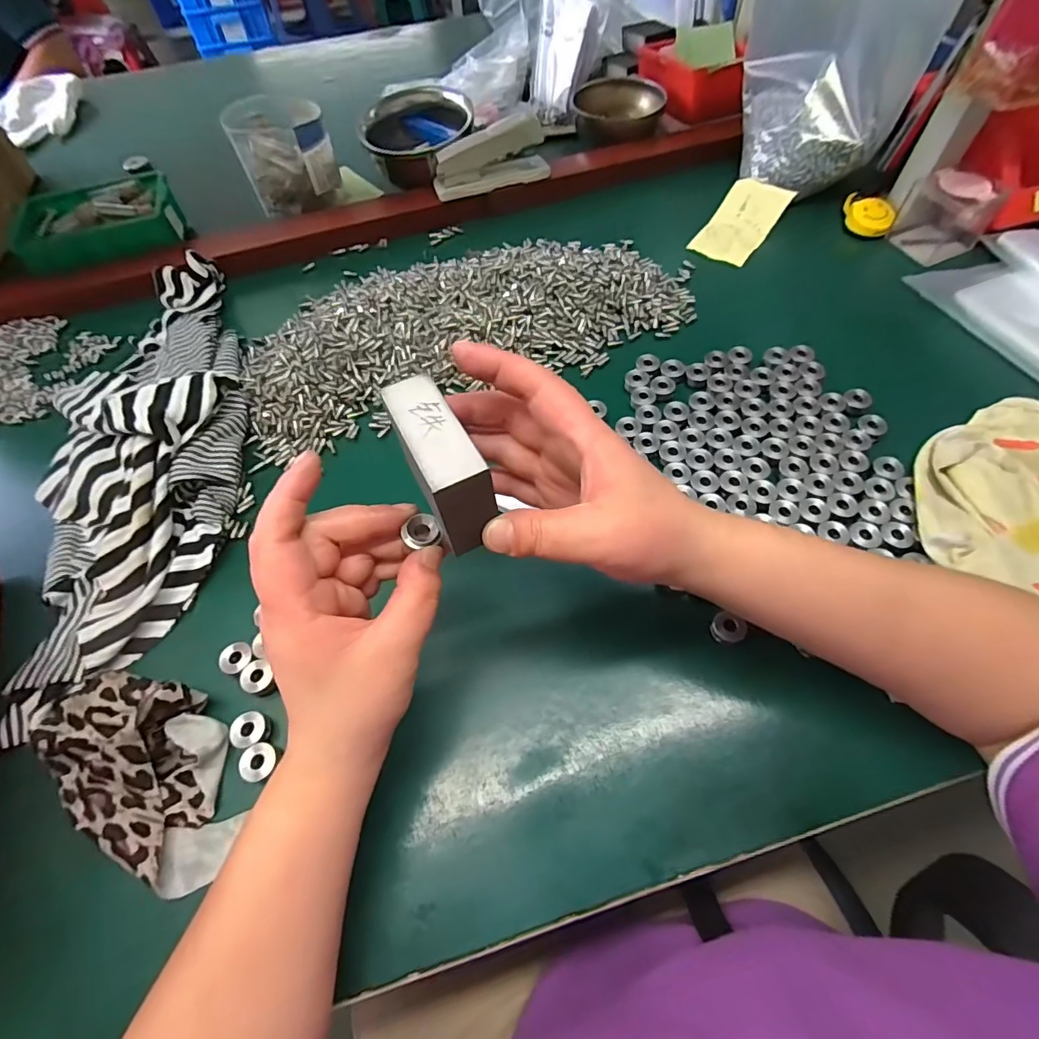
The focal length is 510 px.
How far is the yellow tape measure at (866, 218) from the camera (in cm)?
51.6
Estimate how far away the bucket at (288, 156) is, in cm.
55.9
